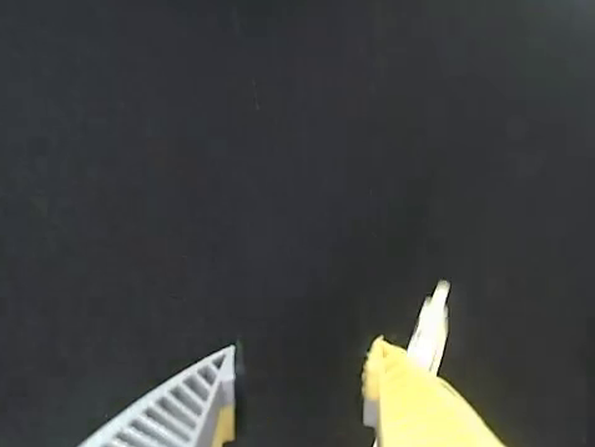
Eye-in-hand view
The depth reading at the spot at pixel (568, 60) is 295 mm.
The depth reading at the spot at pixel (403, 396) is 110 mm.
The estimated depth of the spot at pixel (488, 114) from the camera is 272 mm.
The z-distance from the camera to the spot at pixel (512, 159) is 269 mm.
